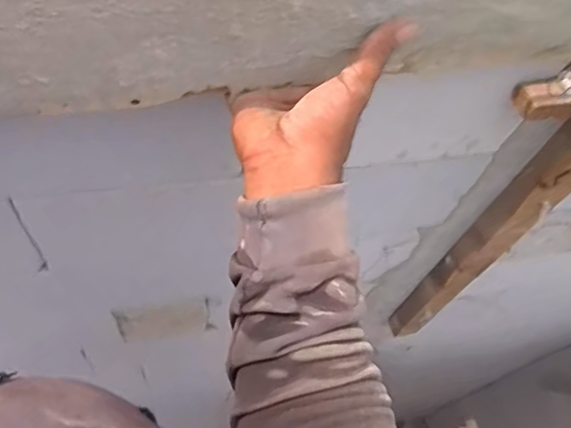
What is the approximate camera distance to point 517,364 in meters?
2.467

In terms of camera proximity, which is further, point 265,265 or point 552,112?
point 552,112

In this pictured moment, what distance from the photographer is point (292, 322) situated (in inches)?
14.46

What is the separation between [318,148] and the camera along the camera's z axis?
373 mm

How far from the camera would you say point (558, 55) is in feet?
1.597

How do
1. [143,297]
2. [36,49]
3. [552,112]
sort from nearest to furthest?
[36,49] < [552,112] < [143,297]

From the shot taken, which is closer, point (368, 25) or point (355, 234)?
point (368, 25)

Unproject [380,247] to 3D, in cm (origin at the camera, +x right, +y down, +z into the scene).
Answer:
(15.3, 5.3, 92.9)

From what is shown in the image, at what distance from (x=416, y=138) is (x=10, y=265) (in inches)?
21.94

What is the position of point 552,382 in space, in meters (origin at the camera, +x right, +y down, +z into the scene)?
(1.018, 0.642, 2.269)

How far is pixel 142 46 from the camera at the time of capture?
36.4 centimetres

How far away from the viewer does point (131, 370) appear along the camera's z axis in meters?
1.325

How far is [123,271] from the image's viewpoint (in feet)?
2.878

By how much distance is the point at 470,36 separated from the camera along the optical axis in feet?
1.407

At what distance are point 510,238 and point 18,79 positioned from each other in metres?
0.741

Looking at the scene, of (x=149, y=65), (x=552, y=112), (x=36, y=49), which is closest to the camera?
(x=36, y=49)

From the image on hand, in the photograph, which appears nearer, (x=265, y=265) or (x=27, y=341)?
(x=265, y=265)

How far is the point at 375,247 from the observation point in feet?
3.035

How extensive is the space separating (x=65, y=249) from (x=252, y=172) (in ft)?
1.566

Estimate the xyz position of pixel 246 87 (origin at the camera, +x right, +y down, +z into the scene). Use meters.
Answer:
(-0.033, -0.101, 0.429)

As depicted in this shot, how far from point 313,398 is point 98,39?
273mm

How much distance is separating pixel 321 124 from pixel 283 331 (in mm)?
140

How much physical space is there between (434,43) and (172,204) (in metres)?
0.468
